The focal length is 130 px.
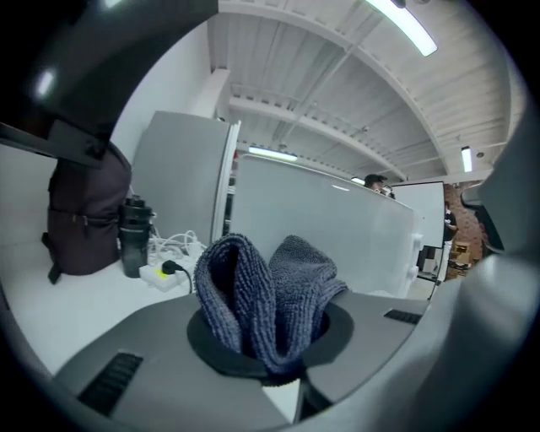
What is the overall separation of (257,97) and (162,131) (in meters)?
1.975

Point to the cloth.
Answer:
(266,299)

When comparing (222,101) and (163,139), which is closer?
(163,139)

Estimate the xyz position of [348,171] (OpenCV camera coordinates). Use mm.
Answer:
(2880, -1533, 4041)

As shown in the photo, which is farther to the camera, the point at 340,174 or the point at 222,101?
the point at 340,174

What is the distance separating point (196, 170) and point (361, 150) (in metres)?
3.370

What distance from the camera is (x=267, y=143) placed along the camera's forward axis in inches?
127.57

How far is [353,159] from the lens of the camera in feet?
10.464

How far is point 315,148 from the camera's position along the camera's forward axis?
123.02 inches

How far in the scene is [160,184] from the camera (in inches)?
21.92

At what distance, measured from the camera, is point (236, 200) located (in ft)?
0.372

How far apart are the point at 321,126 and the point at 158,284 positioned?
2.975m

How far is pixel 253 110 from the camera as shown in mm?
1850

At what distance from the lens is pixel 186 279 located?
0.933 feet

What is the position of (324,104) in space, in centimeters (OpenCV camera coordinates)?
(93.8, -184.2, 163.3)

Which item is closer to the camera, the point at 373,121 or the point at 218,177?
the point at 218,177

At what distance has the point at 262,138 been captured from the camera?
3.015m

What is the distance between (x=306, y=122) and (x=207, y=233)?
2.519 m
